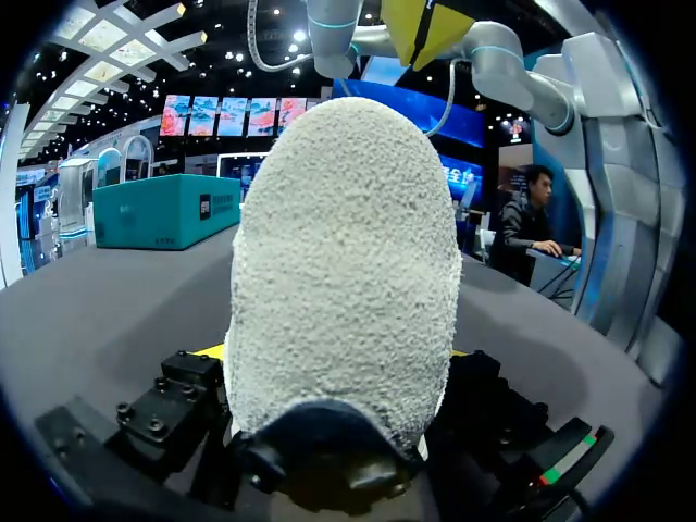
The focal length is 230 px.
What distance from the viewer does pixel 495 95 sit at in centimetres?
29.4

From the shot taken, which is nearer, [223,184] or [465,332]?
[465,332]

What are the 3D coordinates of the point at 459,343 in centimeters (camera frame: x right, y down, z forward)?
(10.1, 7.0, 16.7)

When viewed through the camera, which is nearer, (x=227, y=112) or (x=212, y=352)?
(x=212, y=352)

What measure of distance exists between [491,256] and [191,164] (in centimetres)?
535.8

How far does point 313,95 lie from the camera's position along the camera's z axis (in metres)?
4.202

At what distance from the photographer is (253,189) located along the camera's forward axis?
58 millimetres

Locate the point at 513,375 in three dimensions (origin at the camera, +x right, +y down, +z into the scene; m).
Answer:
(0.130, 0.086, 0.119)

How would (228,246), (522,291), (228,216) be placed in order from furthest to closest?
(228,216), (228,246), (522,291)

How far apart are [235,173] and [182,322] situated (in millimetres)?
5036

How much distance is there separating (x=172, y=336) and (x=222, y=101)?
5.551 metres

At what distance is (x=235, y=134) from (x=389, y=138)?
17.414ft

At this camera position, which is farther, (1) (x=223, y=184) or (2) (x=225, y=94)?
(2) (x=225, y=94)

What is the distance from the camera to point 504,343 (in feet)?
0.528

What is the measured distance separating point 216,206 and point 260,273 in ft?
1.767

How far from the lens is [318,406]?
0.155 feet

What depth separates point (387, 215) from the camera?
55mm

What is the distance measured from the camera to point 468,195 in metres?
2.289

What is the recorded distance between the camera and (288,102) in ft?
13.748

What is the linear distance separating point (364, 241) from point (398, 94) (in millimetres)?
2775

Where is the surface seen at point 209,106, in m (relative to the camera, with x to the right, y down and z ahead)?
(-2.861, -3.372, 3.578)

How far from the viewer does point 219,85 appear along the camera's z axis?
3453 millimetres

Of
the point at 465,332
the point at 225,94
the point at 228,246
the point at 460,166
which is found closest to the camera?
the point at 465,332
